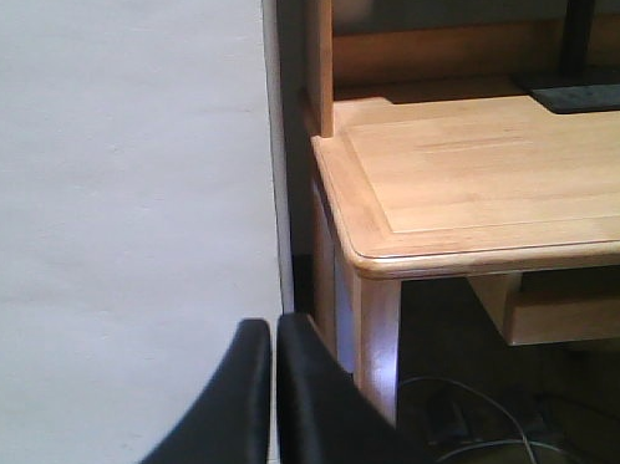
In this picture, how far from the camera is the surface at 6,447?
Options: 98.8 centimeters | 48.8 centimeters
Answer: 98.8 centimeters
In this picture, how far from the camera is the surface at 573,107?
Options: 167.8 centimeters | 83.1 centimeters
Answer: 83.1 centimeters
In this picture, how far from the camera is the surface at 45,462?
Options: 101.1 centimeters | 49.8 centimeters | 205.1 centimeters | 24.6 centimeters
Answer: 101.1 centimeters
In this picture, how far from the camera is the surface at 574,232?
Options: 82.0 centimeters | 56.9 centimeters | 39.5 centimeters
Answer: 56.9 centimeters
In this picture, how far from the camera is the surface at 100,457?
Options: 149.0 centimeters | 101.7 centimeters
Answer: 101.7 centimeters
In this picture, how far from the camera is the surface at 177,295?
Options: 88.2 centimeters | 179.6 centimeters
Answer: 88.2 centimeters
